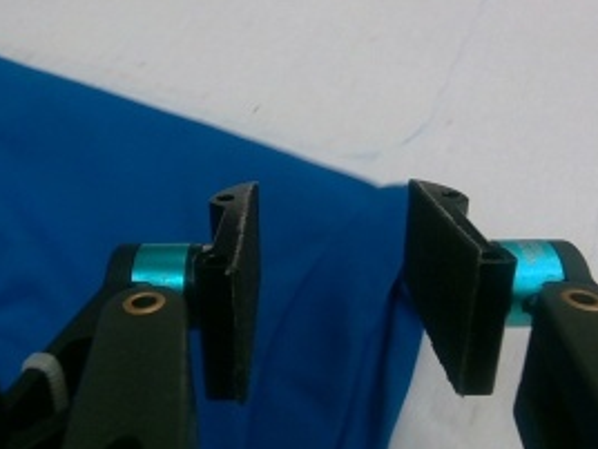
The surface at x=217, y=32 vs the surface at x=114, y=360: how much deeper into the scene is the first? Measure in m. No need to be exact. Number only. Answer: 0.21
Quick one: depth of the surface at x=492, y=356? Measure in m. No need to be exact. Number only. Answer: 0.09
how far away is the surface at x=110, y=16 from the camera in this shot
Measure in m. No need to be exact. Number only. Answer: 0.29
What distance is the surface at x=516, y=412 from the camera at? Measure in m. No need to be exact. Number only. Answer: 0.08
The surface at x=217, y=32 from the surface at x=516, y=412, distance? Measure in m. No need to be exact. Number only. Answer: 0.25
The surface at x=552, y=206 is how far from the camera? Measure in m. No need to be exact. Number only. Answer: 0.18
